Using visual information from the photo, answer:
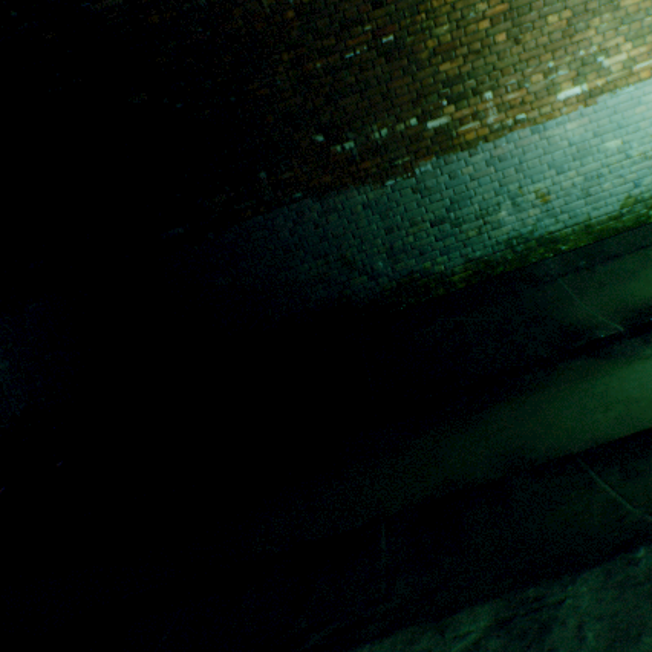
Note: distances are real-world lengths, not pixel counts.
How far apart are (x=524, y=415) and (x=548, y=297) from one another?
2.11m

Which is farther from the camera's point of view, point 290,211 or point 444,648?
point 290,211

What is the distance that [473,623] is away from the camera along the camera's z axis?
1.77 metres

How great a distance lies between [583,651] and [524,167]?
5204mm

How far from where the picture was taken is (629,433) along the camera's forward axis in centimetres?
315

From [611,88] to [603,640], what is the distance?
5.87 metres

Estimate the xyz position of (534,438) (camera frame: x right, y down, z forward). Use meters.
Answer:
(1.55, 0.80, 3.54)

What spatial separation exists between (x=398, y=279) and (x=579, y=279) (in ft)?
7.01

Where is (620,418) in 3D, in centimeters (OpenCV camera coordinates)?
(210, 64, 334)

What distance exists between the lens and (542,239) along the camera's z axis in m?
5.70

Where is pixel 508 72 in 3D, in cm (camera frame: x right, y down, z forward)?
(214, -296, 523)

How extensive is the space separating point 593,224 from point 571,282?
84 centimetres

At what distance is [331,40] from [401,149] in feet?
4.61

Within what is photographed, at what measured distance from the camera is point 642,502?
230cm

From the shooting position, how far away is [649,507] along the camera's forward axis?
2222 millimetres

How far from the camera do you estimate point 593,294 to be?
17.1 feet

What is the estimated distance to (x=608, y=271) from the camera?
5.39 metres

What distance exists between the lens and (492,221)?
5.70m

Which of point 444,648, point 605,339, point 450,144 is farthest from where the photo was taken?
point 450,144

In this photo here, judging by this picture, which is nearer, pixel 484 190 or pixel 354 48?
pixel 354 48

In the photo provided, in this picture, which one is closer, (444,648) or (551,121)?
(444,648)

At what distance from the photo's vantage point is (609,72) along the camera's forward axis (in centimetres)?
517

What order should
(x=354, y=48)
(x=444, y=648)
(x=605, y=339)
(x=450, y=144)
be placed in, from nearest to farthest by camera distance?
(x=444, y=648), (x=605, y=339), (x=354, y=48), (x=450, y=144)
